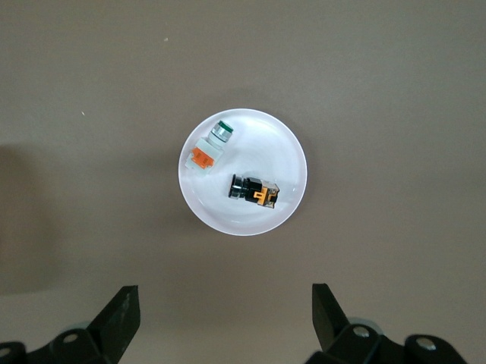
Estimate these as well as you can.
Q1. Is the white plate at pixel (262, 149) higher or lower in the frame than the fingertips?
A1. The white plate at pixel (262, 149) is higher in the frame.

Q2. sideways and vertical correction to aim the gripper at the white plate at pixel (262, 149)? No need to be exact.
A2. Shift 38 mm right and 77 mm up.

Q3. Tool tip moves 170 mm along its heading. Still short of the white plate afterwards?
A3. Yep

